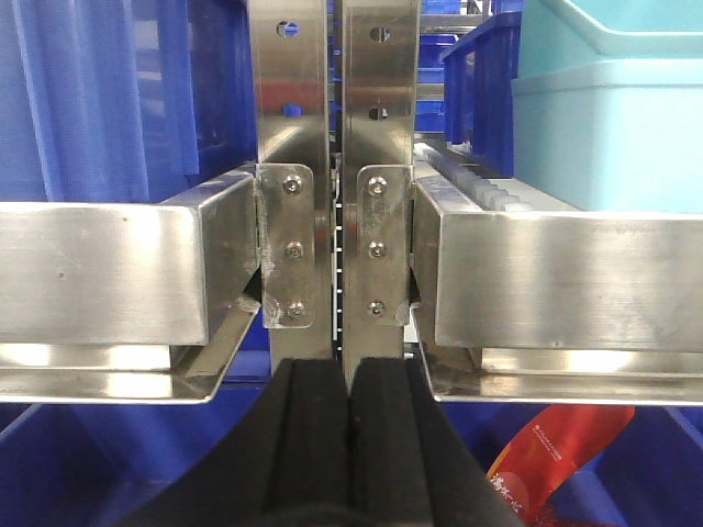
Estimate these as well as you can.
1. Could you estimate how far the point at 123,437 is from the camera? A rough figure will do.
0.88 metres
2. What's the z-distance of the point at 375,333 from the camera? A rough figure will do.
0.41 metres
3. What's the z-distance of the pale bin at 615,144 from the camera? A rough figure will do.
0.33 metres
